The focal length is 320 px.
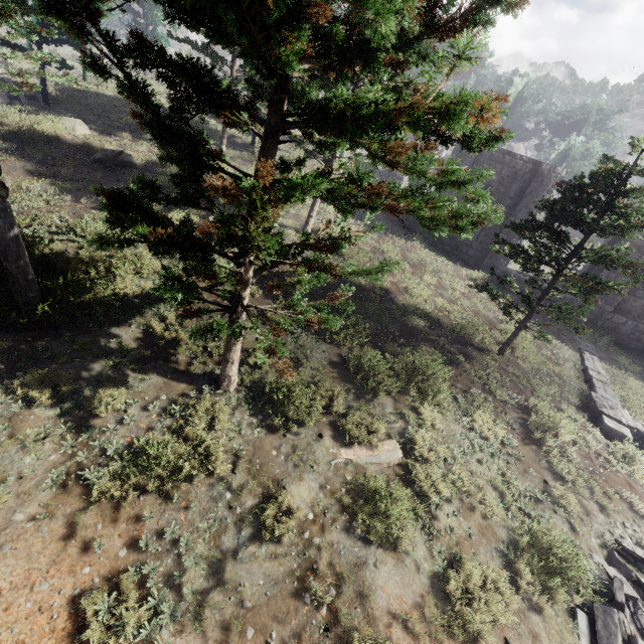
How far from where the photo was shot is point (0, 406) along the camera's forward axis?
5566 mm

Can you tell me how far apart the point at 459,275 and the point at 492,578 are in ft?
49.7

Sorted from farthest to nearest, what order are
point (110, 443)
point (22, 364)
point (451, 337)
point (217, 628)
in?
point (451, 337) > point (22, 364) > point (110, 443) > point (217, 628)

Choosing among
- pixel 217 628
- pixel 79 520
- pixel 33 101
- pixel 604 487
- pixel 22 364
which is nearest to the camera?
pixel 217 628

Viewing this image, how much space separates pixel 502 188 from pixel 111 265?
20.0 metres

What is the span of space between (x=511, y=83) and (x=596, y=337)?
47.4m

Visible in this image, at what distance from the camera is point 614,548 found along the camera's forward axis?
7734mm

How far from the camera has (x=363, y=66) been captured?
14.7ft

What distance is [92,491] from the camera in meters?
5.16

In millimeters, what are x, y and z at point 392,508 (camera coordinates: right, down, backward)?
(1439, 3786, -6531)

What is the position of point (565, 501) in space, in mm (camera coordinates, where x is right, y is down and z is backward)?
(6185, 4571, -8195)

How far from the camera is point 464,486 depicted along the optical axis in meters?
7.51

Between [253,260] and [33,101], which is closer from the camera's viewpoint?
[253,260]

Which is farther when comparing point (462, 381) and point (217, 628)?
point (462, 381)

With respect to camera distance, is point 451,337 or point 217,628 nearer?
point 217,628

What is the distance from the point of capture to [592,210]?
1010cm

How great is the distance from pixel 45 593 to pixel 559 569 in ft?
29.7

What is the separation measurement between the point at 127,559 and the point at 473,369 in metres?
10.5

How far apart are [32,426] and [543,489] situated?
1149 centimetres

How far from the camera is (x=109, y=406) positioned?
616 cm

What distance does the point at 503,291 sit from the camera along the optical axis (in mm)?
19734

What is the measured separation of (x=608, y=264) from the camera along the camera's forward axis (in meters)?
10.1

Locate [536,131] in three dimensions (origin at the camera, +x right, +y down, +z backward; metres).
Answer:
(30.65, -27.20, -45.94)
